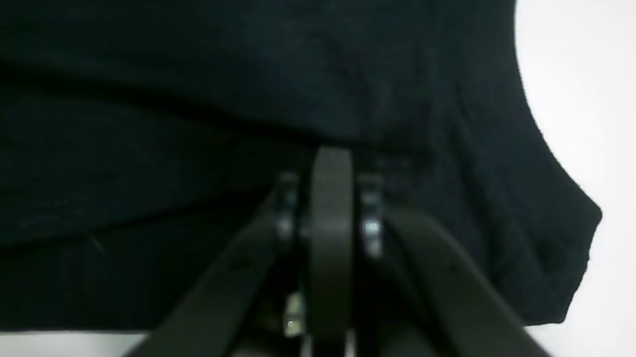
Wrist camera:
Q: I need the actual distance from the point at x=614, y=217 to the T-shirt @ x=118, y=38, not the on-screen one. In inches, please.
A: approx. 7.7 inches
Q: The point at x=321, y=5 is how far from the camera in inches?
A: approx. 7.6 inches
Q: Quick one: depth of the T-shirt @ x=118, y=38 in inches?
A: approx. 7.4 inches
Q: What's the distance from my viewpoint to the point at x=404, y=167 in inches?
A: approx. 7.4 inches
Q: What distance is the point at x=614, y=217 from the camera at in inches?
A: approx. 7.4 inches
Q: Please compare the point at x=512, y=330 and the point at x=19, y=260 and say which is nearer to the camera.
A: the point at x=512, y=330
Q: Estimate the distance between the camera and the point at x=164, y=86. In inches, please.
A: approx. 7.3 inches
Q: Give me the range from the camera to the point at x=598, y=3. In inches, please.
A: approx. 8.0 inches
